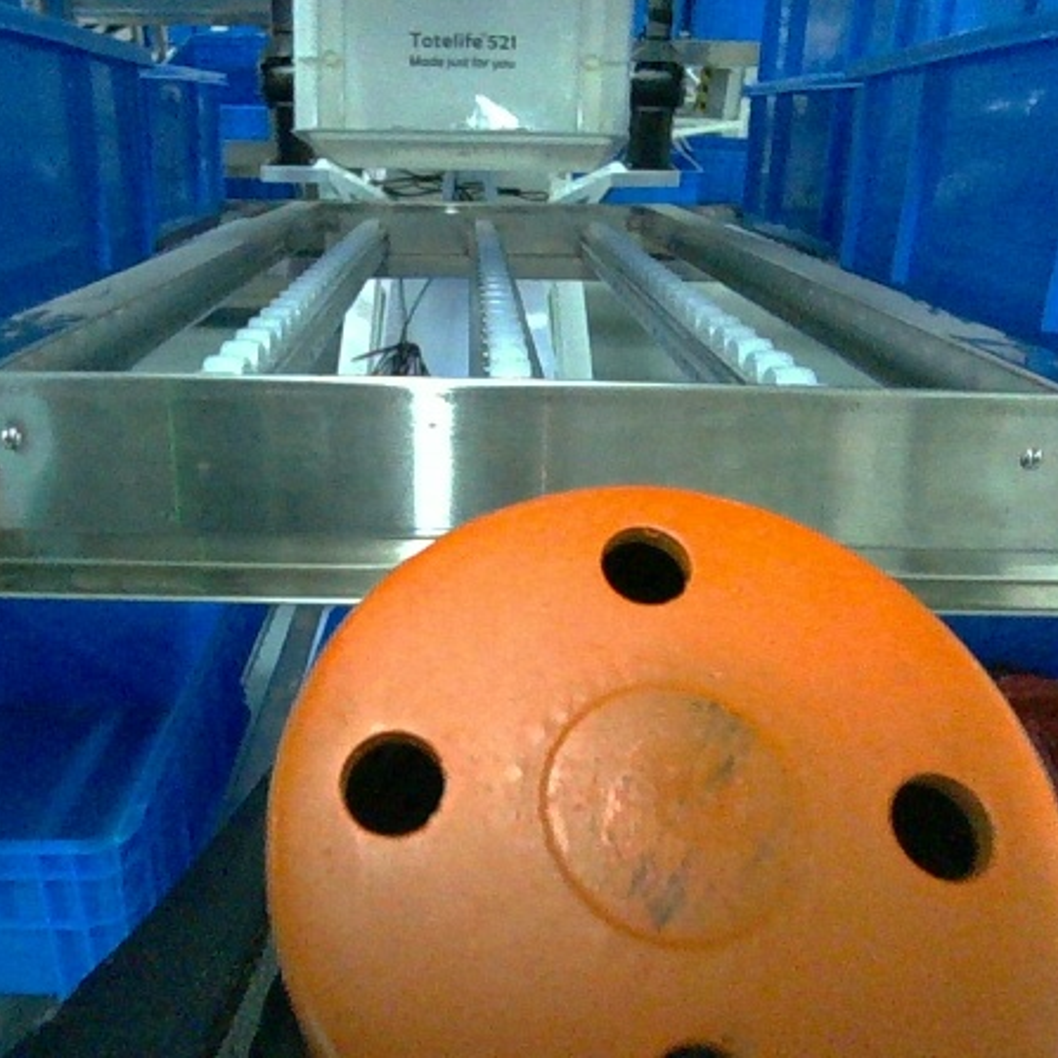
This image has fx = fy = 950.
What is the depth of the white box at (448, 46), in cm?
101.8
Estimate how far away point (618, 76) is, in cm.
102.9
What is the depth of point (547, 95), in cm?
103.6
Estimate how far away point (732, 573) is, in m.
0.08
